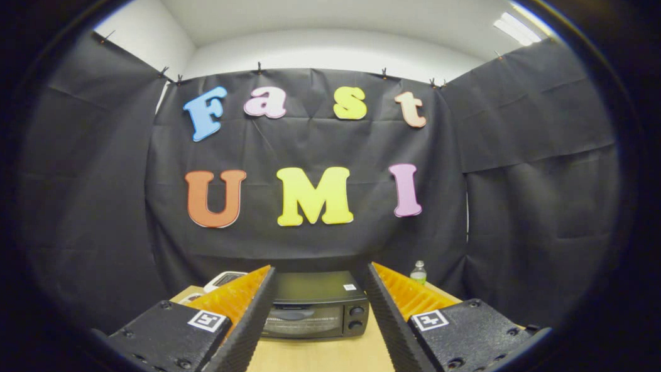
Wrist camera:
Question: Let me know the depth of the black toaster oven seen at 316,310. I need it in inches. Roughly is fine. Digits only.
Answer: 16

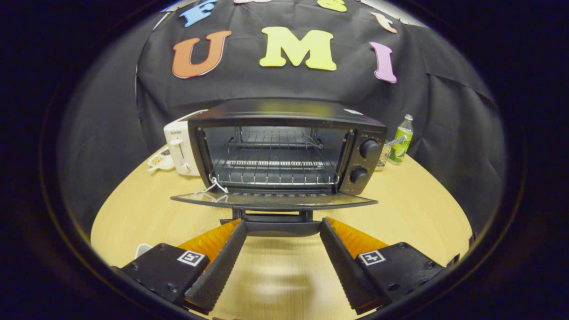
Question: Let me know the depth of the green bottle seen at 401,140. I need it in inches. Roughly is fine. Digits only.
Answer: 13

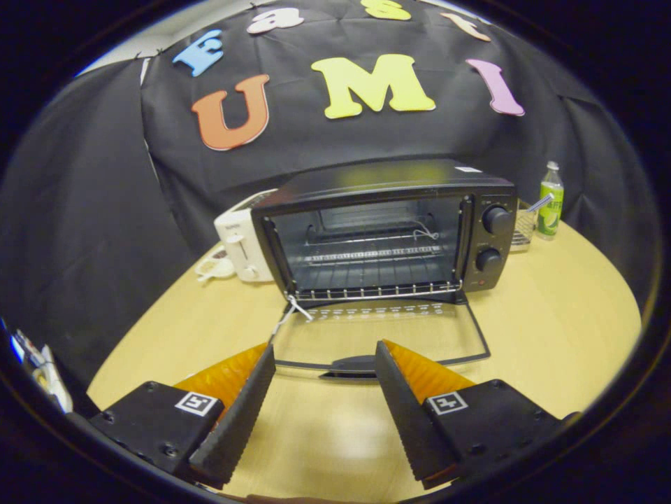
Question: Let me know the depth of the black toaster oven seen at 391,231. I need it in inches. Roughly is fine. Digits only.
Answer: 17

